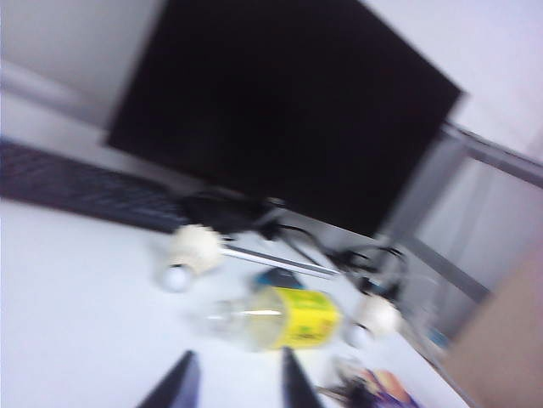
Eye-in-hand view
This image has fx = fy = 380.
| physical length of the bottle at (x=277, y=318) | 16 cm |
| the bottle at (x=277, y=318) est. width | 6 cm |
| camera range to the black keyboard at (x=36, y=176) | 44 cm |
